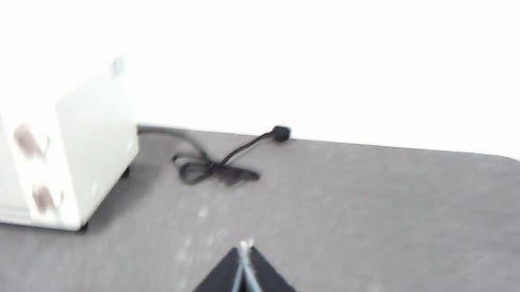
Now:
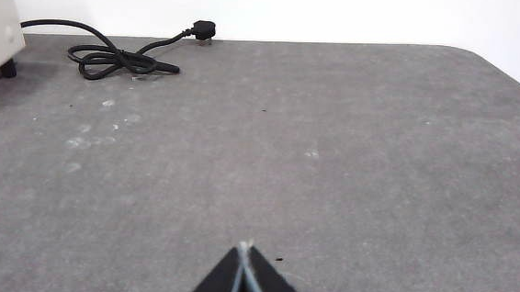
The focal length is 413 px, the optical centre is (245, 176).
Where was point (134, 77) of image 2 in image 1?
[222, 183]
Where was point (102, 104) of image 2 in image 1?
[197, 213]
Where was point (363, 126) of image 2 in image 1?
[420, 257]
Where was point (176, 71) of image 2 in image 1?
[257, 176]
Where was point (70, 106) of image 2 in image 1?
[173, 215]
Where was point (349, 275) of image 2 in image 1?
out of view
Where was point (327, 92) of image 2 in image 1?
[389, 211]
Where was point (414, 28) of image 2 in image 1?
[477, 139]
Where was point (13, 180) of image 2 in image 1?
out of view
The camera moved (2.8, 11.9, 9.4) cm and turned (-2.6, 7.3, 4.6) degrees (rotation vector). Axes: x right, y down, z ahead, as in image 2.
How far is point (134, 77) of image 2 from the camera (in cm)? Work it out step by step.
Same point in image 1: (222, 183)
Lens distortion: small
Corrected for the turn = (222, 183) rotated by (2.6, -7.3, -4.6) degrees = (168, 168)
Parallax in y = 168 - 77 = 91 px
Pixels from centre = 168 - 176 = -8 px
Depth = (focal length * move down - pixels from centre * move ahead) / parallax = (413 * 11.9 - (-8) * 9.4) / 91 = (4914.7 - (-75.2)) / 91 = 4989.9 / 91 = 54.8 cm
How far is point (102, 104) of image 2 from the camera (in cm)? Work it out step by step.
Same point in image 1: (197, 213)
Lens distortion: small
Corrected for the turn = (197, 213) rotated by (2.6, -7.3, -4.6) degrees = (145, 201)
Parallax in y = 201 - 104 = 97 px
Pixels from centre = 201 - 176 = 25 px
Depth = (focal length * move down - pixels from centre * move ahead) / parallax = (413 * 11.9 - 25 * 9.4) / 97 = (4914.7 - 235) / 97 = 4679.7 / 97 = 48.2 cm
